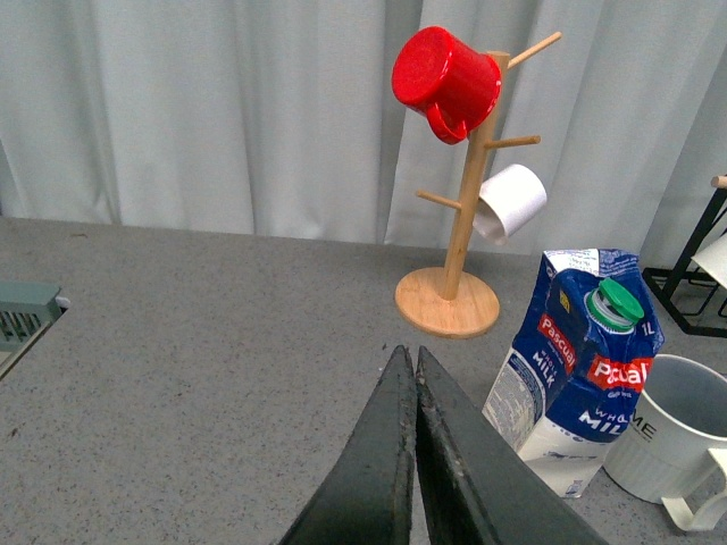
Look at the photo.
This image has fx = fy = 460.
Work out how far point column 63, row 245 is from the camera's viewpoint. (in cm) Format: JSON
Answer:
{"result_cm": 63.3}
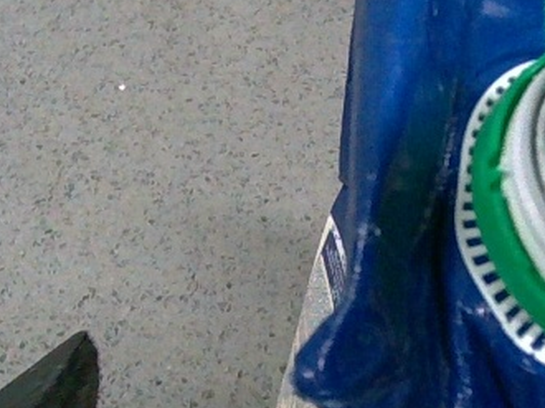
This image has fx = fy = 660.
Work out how far point column 283, row 162 is from the camera's viewpoint. (in cm) Format: JSON
Answer:
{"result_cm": 29.9}
